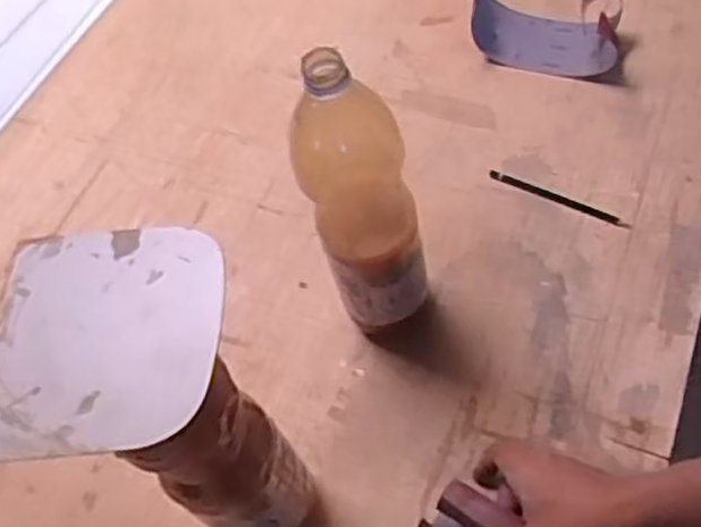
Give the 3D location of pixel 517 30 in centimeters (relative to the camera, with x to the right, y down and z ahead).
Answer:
(21.4, -29.9, 97.8)

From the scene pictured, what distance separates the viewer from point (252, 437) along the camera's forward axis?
58.1cm

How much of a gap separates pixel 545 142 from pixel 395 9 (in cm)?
30.2

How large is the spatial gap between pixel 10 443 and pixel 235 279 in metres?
0.443

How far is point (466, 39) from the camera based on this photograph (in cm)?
97.7

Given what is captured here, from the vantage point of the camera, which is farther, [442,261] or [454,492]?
[442,261]

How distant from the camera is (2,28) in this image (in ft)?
3.684

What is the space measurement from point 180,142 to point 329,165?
1.440 ft

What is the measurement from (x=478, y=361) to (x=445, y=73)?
39.0 centimetres

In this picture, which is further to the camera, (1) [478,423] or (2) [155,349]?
(1) [478,423]

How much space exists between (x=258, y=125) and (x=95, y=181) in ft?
0.644

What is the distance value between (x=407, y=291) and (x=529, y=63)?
1.320ft

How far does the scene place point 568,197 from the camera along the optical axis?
0.838 m

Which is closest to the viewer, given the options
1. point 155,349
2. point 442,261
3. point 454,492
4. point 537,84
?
point 155,349

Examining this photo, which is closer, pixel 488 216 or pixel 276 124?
pixel 488 216

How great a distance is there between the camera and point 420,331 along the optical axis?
2.604 feet

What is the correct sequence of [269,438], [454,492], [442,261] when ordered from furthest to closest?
[442,261] → [454,492] → [269,438]

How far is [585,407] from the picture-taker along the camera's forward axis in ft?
2.339

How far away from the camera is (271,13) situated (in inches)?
43.47

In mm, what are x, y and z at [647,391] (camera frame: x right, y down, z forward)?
(272, 117, 710)

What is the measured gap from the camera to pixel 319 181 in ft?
1.967

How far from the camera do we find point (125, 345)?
43.8cm

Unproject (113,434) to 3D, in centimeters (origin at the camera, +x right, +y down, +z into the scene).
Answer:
(-11.3, 8.2, 40.9)
